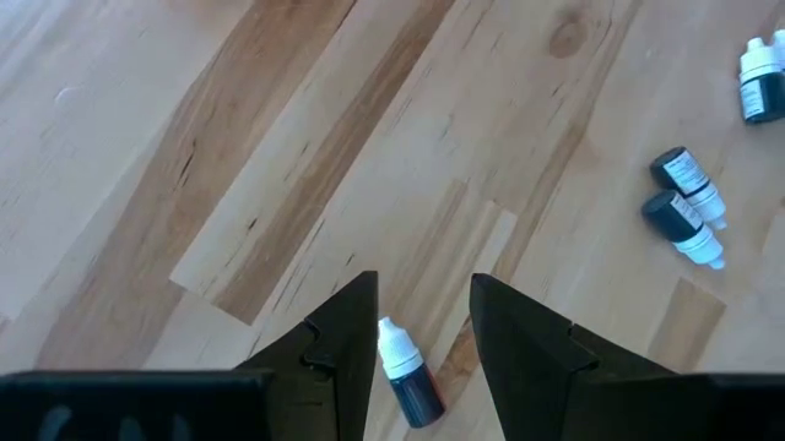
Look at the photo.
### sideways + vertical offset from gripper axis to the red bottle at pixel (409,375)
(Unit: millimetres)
It's 4 mm left and 68 mm down.

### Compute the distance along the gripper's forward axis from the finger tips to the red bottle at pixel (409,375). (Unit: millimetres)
Looks like 46 mm.

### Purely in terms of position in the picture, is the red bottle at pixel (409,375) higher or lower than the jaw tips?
The red bottle at pixel (409,375) is lower in the picture.

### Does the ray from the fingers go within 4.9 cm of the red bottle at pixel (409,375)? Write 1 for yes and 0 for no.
0

